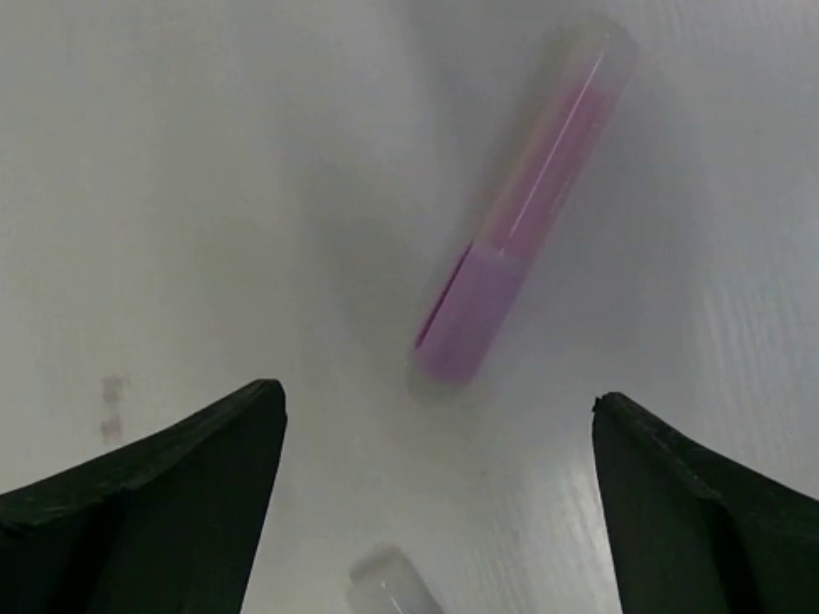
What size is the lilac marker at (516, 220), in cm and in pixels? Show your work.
Real size ≈ 12.3 cm
Opposite edges: (434, 378), (618, 26)
Size in the image = √((618 − 434)² + (378 − 26)²) = 397 px
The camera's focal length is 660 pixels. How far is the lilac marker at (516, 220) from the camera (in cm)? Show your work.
Depth = focal length × real size / size in the image = 660 × 12.3 / 397 = 20.4 cm
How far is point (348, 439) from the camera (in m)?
0.229
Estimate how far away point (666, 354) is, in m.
0.212
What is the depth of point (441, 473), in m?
0.227
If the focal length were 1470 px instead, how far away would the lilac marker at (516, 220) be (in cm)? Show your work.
Depth = focal length × real size / size in the image = 1470 × 12.3 / 397 = 45.5 cm
